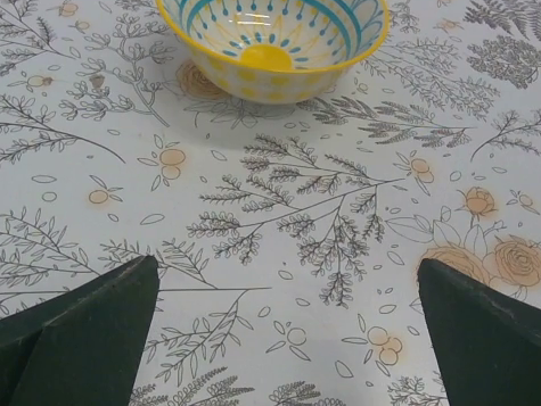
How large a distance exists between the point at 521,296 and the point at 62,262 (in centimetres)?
21.8

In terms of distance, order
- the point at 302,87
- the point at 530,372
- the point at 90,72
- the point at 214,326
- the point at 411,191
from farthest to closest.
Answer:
1. the point at 90,72
2. the point at 411,191
3. the point at 302,87
4. the point at 214,326
5. the point at 530,372

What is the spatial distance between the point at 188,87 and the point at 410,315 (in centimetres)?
17.8

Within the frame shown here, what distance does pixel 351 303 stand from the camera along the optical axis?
0.666ft

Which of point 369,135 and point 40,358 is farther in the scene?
point 369,135

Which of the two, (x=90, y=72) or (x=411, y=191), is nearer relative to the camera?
(x=411, y=191)

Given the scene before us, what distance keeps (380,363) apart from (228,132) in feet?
0.474

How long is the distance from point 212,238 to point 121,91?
0.359 ft

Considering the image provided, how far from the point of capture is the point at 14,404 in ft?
0.245

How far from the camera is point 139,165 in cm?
23.3

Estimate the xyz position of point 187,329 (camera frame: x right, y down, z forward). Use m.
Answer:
(-0.035, 0.053, 0.189)

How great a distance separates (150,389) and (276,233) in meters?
0.089

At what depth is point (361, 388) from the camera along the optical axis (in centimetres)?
18.2

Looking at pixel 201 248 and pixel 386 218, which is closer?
pixel 201 248

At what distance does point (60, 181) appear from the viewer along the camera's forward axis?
0.223 meters

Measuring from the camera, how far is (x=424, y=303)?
142 millimetres

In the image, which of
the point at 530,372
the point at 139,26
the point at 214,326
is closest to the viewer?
the point at 530,372

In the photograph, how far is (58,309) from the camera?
9.7 cm

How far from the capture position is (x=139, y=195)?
0.224 meters

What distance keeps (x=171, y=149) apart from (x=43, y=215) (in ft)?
0.229

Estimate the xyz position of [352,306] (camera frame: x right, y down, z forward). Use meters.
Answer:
(0.038, 0.047, 0.202)

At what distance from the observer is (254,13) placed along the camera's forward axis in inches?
11.27

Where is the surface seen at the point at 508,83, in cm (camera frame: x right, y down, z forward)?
(16.7, -8.4, 30.6)
